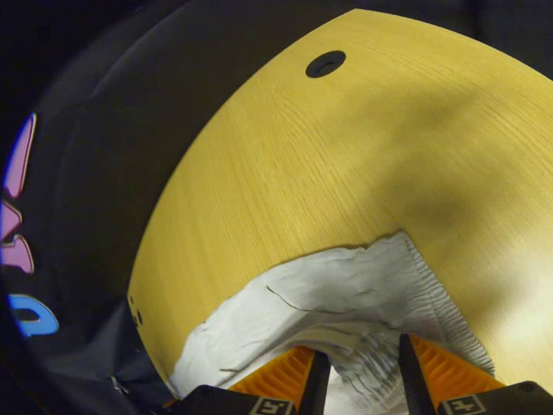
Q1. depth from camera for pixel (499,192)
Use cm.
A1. 10.3 cm

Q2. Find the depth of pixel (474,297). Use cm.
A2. 9.9 cm

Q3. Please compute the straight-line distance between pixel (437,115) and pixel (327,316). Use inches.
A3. 7.5 in

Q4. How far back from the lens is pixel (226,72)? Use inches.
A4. 13.1 in

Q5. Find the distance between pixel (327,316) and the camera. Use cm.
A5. 15.9 cm

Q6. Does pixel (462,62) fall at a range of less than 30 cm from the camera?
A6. yes

